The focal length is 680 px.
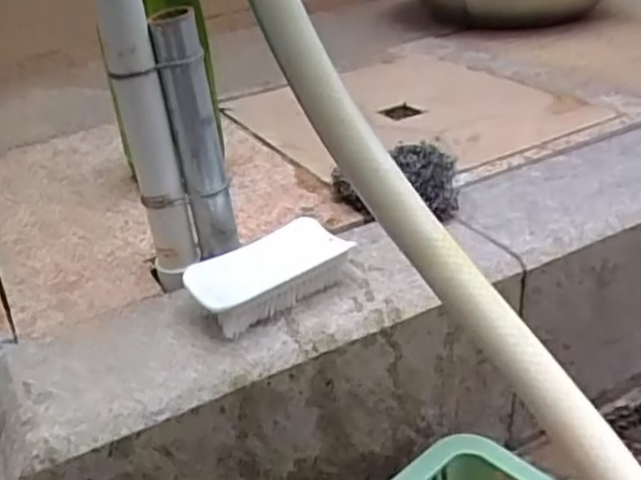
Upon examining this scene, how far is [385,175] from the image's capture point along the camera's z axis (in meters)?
0.246

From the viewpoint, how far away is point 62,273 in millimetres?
539

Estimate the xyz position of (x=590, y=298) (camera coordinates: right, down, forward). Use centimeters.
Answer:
(22.2, 4.7, 58.2)

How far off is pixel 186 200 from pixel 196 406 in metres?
0.158

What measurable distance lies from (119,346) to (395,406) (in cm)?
20.8

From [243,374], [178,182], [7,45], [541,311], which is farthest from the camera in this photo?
[7,45]

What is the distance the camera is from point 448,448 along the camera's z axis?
1.723ft

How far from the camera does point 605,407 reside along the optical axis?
672mm

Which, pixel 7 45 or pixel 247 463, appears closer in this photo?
pixel 247 463

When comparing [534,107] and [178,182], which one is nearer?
[178,182]

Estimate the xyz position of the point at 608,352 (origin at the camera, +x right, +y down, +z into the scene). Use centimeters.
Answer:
(25.6, 10.0, 63.3)

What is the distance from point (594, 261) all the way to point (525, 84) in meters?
0.332

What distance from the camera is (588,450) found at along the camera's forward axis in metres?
0.221

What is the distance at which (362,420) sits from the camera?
0.506 m

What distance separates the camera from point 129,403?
1.356 feet

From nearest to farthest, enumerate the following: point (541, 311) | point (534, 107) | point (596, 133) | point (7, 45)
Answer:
point (541, 311)
point (596, 133)
point (534, 107)
point (7, 45)

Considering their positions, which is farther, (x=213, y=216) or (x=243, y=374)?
(x=213, y=216)

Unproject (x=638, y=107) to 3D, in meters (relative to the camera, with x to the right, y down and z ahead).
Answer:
(0.341, -0.143, 0.748)

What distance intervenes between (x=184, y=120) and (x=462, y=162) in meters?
0.305

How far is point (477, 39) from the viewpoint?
100.7 centimetres

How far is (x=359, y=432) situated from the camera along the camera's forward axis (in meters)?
0.510

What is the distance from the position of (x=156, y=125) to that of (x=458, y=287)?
0.295m

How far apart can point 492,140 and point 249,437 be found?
400 mm
